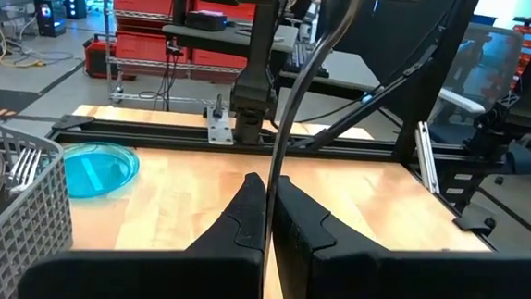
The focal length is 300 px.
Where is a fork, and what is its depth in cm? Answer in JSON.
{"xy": [23, 172], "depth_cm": 27.6}
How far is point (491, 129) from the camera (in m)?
0.707
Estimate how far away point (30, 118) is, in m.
2.245
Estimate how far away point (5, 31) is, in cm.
371.8
